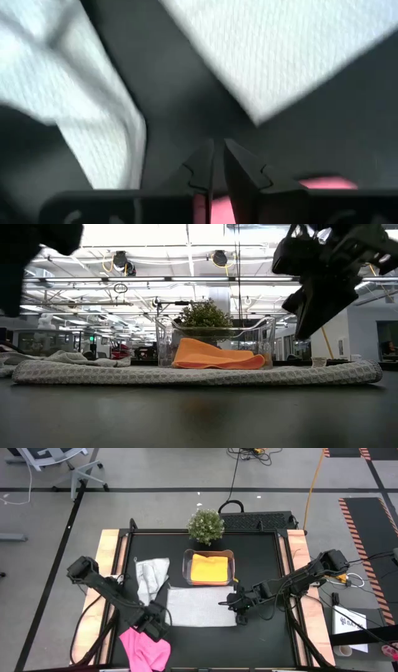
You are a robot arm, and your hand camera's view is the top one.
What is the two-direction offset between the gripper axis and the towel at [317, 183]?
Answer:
9.1 cm right / 6.0 cm down.
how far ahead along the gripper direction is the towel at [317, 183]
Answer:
4.6 cm.
